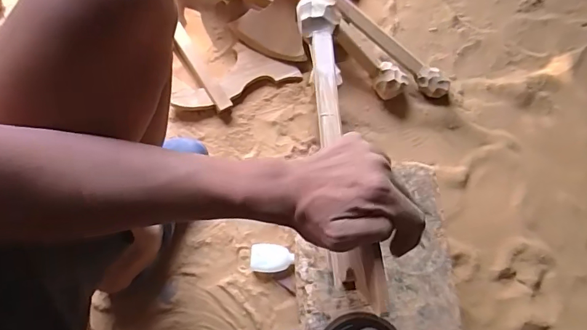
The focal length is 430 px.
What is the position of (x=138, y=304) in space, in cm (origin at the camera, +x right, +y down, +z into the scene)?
(-24.1, 21.7, 67.8)

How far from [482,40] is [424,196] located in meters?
0.445

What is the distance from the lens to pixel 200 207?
0.343 metres

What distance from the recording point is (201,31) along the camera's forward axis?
868mm

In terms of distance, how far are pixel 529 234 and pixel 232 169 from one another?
0.625m

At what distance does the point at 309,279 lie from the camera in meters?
0.562

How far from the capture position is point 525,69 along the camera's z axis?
866 millimetres

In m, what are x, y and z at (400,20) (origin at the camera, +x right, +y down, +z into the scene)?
(0.217, -0.294, 0.883)

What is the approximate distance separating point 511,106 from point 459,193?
21.2 cm

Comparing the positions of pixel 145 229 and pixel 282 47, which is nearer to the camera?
pixel 145 229

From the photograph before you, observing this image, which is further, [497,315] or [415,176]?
[497,315]

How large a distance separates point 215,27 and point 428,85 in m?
0.428

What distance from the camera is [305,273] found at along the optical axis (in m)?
0.563

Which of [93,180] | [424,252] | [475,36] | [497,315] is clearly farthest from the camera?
[475,36]

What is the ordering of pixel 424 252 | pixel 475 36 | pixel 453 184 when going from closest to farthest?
pixel 424 252, pixel 453 184, pixel 475 36

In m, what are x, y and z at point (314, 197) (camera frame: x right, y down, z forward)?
(0.017, 0.025, 0.339)

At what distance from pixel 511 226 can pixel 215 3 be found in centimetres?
69.6

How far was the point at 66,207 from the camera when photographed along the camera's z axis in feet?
1.015

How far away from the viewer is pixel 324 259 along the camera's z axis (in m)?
0.569

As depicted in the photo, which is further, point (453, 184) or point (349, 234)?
point (453, 184)

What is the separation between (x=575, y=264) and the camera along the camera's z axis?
0.754 meters

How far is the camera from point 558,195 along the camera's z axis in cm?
78.9

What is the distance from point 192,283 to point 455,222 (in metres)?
0.467
